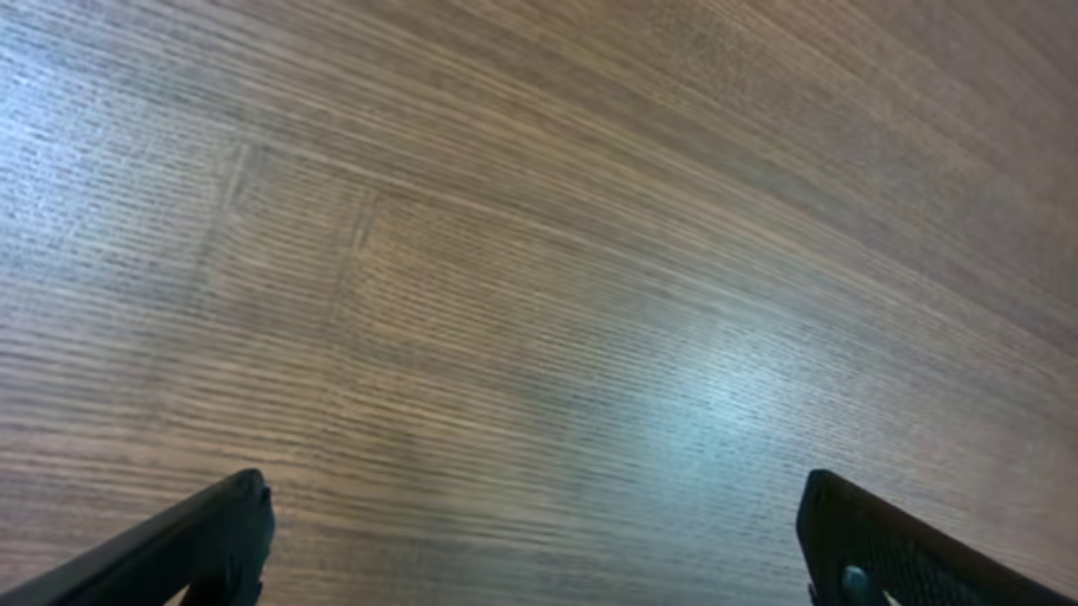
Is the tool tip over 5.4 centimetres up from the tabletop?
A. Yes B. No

A. Yes

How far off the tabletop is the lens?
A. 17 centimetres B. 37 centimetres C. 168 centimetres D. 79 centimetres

A. 17 centimetres

